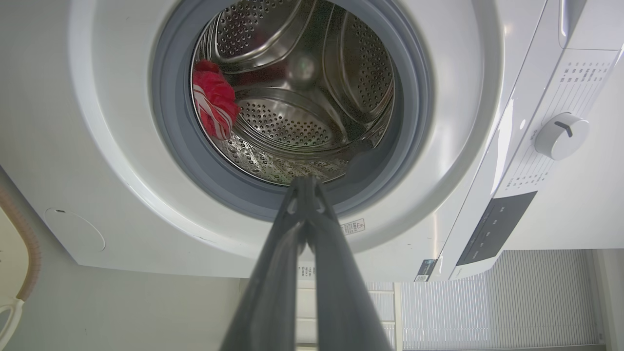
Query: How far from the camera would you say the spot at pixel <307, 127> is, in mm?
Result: 726 mm
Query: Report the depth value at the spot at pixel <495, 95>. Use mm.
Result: 263 mm
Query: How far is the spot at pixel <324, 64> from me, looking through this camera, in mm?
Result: 622 mm
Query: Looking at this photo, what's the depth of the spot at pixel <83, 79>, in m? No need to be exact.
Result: 0.27 m
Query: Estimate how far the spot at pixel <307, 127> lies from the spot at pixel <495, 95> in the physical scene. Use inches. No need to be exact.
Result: 20 in
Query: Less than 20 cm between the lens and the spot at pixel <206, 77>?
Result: nope
